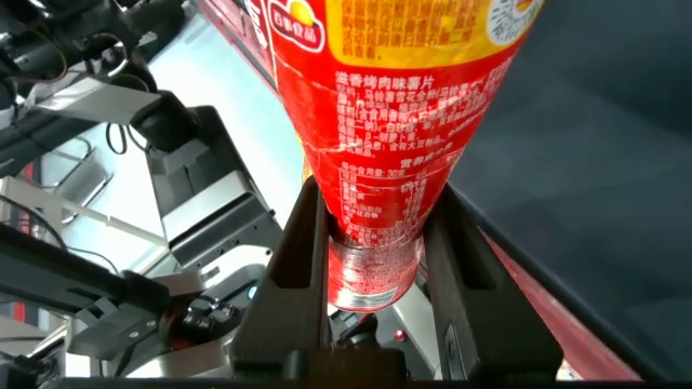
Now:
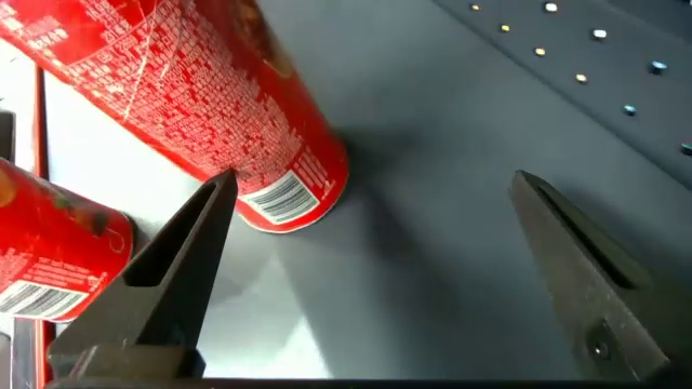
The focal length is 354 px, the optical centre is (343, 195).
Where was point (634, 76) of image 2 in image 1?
out of view
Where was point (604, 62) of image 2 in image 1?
out of view
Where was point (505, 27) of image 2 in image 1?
out of view
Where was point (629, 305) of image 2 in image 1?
on the gripper
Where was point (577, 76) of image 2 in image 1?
out of view
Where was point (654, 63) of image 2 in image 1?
out of view
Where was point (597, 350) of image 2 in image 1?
on the gripper
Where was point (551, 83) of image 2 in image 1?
out of view
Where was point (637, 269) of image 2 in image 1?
on the gripper
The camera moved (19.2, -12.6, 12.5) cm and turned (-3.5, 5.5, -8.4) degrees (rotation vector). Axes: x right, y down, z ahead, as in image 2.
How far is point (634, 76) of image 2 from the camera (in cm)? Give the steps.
Same point in image 1: out of view, so can't triangulate
Depth ≈ 13.4 cm
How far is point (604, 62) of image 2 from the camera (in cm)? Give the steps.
Same point in image 1: out of view, so can't triangulate
Depth ≈ 14.1 cm
